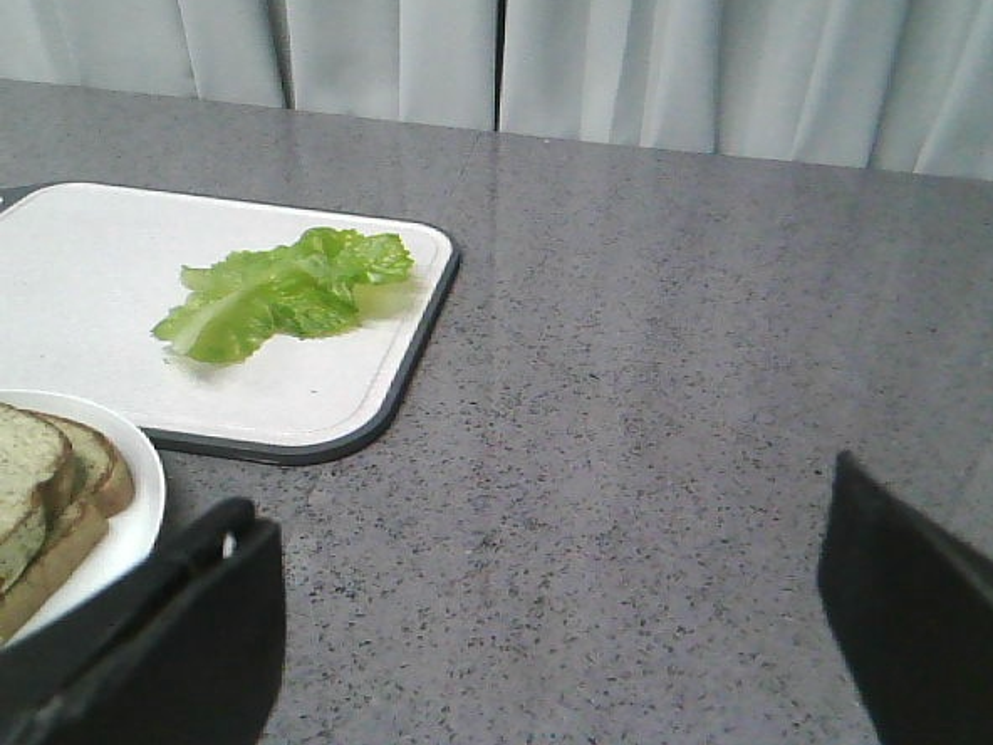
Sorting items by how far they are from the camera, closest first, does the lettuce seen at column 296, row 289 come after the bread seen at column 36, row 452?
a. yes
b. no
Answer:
a.
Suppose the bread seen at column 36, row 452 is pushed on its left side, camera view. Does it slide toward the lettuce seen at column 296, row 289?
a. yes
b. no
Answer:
a.
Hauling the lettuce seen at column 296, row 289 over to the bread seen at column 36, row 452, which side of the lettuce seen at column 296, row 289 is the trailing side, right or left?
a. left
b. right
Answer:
b.
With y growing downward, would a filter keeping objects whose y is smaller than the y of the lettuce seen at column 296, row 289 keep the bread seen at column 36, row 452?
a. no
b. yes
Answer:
a.
